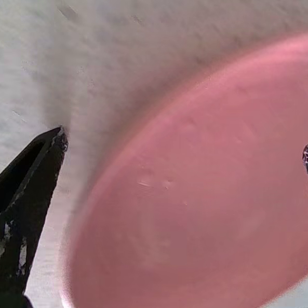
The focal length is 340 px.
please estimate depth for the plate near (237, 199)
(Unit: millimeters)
183 millimeters.
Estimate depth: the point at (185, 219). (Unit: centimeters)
17.5 centimeters.
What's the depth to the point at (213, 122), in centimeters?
14.7 centimeters.
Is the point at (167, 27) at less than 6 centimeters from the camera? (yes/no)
No.
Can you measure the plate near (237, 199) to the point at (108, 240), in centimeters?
7.3 centimeters.
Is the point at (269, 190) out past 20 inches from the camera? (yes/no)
No.
